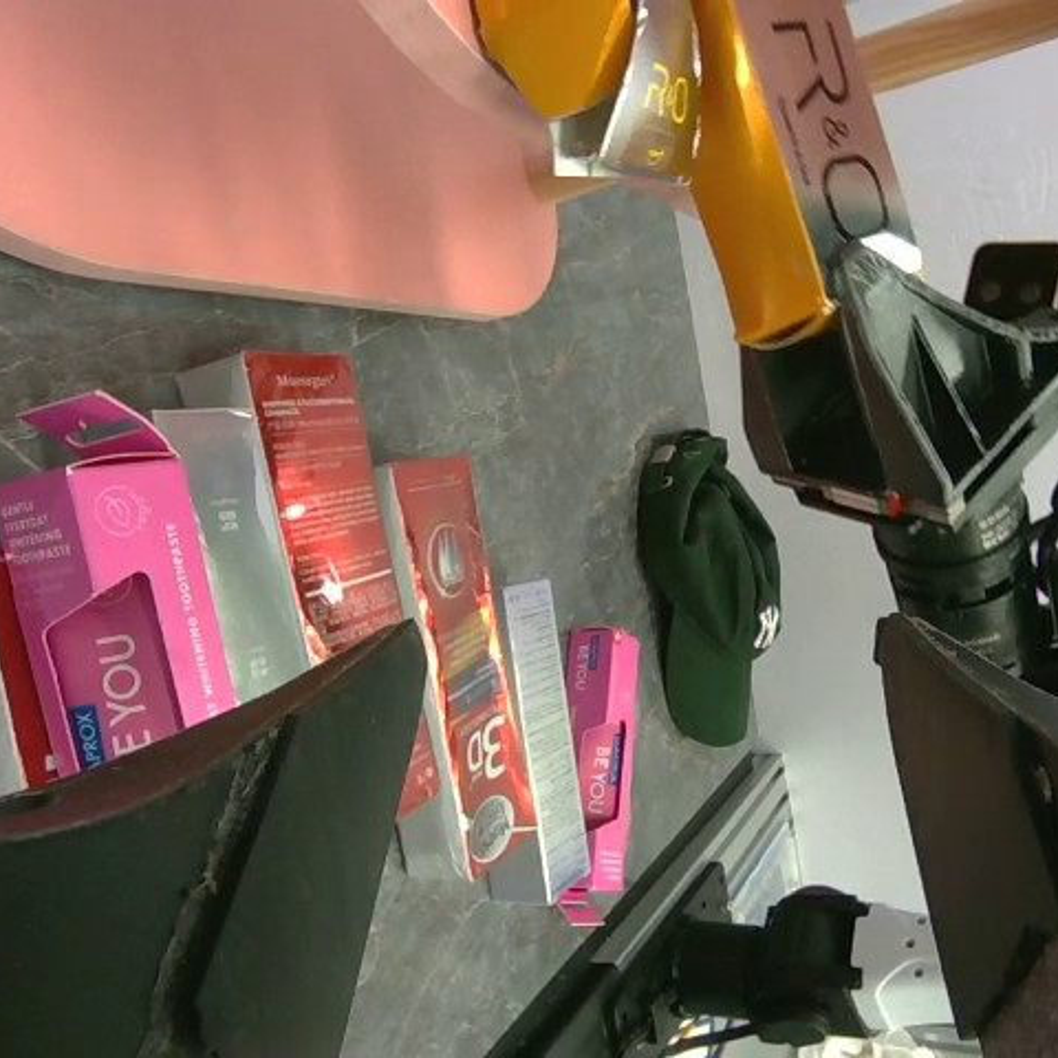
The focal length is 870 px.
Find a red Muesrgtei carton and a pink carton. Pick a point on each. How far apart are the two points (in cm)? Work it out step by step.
Red Muesrgtei carton: pixel (424, 494), depth ≈ 39.1 cm
Pink carton: pixel (102, 541), depth ≈ 22.4 cm
Offset across the image ≈ 4.4 cm
Depth offset = 39.1 − 22.4 = 16.7 cm
Total distance = √(offset across the image² + depth offset²) = √(4.4² + 16.7²) = 17.3 cm
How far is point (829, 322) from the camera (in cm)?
24.6
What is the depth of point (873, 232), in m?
0.24
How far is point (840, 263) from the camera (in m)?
0.23
